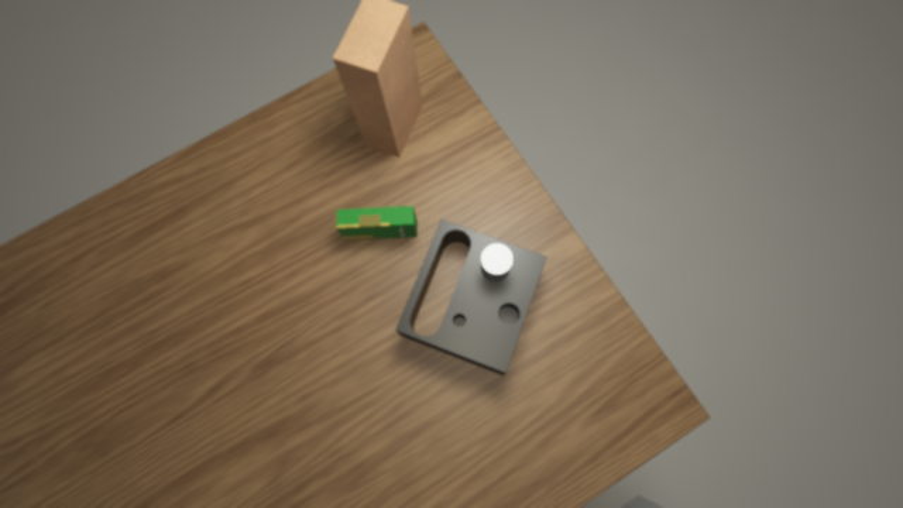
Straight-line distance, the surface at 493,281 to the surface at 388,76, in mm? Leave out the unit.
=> 265
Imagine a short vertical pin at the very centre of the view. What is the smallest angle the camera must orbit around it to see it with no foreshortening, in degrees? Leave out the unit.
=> 74
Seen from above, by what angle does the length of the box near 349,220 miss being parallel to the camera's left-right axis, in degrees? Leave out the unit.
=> 2
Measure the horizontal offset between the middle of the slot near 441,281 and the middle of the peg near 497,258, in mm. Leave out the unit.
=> 68
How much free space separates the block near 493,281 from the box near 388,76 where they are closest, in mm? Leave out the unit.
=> 128
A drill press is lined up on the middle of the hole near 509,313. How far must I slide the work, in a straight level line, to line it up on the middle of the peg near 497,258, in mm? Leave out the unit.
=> 58
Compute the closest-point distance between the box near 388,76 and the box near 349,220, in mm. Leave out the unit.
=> 95
